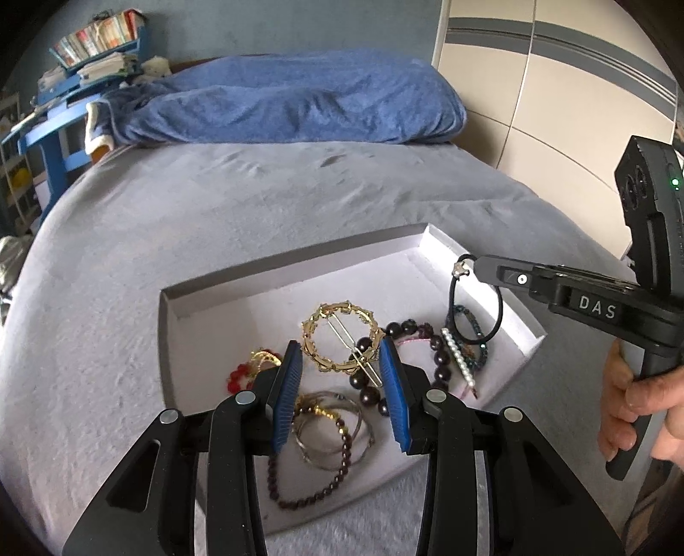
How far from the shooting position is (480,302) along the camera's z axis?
0.259 meters

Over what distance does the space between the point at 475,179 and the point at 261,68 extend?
87.3 centimetres

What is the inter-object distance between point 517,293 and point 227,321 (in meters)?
0.330

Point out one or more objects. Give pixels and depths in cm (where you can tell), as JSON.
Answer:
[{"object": "gold ring brooch", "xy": [340, 337]}, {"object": "shallow white tray", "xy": [200, 294], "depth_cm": 20.1}, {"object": "grey bed", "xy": [128, 239], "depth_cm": 27.5}, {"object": "black cord bracelet", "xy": [475, 306]}]

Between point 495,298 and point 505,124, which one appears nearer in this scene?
point 495,298

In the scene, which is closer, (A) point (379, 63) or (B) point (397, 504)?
(B) point (397, 504)

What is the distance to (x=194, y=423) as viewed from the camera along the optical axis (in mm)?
69

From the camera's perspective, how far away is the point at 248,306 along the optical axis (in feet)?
0.733

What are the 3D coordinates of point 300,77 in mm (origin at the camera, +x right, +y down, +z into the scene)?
(-157, -764, 752)

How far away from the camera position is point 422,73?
0.753 metres

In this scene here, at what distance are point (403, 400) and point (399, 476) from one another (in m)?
0.105

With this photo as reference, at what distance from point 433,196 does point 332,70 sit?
748 millimetres

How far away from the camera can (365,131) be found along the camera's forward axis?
30.85 inches

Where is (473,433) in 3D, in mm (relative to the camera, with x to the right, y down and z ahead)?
(40, 46, 64)

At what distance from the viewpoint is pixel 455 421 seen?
65mm

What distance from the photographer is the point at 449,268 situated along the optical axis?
288 mm

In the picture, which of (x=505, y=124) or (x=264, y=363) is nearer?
(x=264, y=363)

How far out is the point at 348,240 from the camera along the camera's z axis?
25.5 centimetres
